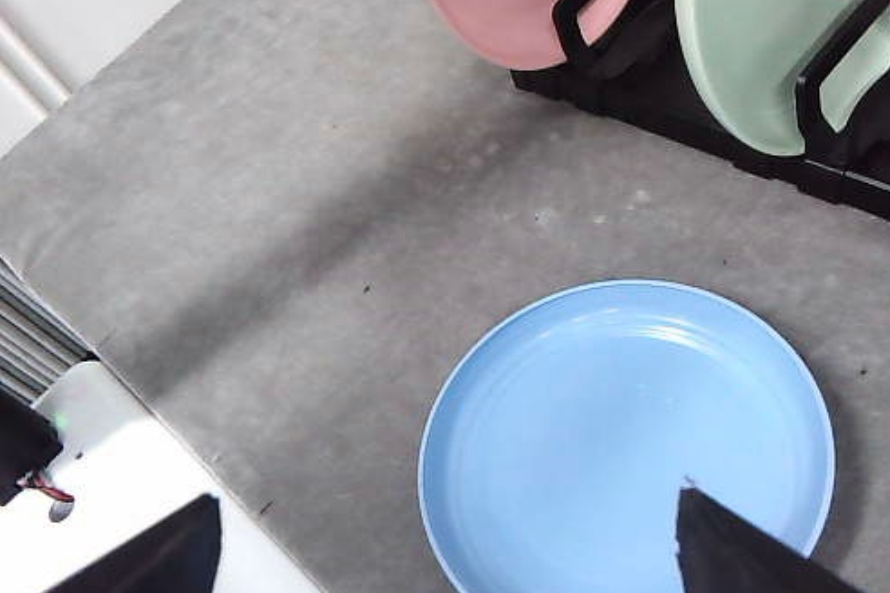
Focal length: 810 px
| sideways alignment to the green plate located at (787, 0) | Right: 18.2 cm. |
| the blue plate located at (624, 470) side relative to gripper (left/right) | Right. |
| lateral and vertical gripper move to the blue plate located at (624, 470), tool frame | Right: 8.8 cm, down: 14.6 cm. |
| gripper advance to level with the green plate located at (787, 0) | 36.9 cm. |
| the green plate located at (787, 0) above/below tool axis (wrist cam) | Up: 7.4 cm. |
